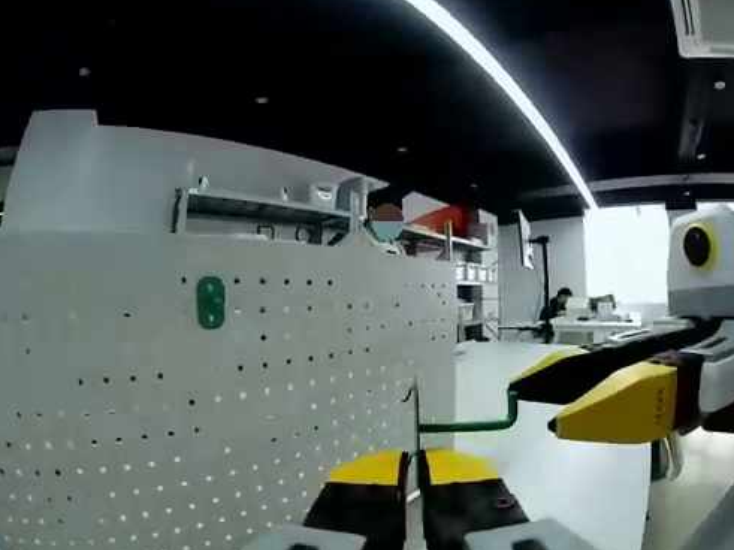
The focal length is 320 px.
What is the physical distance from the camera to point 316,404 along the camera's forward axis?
312 mm

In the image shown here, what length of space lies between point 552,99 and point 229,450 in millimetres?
3261

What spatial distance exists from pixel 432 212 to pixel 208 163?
3219mm

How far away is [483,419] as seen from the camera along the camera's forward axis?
2.300 feet

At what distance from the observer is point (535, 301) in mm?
4714

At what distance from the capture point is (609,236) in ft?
13.773

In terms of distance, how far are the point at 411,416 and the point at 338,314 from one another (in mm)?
193

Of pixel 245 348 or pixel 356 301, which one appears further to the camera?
pixel 356 301

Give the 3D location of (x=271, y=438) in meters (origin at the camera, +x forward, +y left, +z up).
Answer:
(0.273, 0.099, -0.158)

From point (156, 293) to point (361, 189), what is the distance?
114.30 inches

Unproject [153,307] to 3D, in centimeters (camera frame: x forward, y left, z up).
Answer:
(21.5, 17.6, -2.1)

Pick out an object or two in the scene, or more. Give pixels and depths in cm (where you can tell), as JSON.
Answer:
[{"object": "white pegboard", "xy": [148, 444]}, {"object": "green hook assembly", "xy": [476, 426]}, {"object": "small green mounting plate", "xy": [208, 302], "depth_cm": 24.7}]

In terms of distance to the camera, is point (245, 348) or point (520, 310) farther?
point (520, 310)

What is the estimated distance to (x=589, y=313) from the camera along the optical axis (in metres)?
3.148

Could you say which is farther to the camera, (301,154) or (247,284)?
(301,154)

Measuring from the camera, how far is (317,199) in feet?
8.945

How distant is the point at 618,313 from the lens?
9.481 ft

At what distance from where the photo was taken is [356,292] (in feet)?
1.177
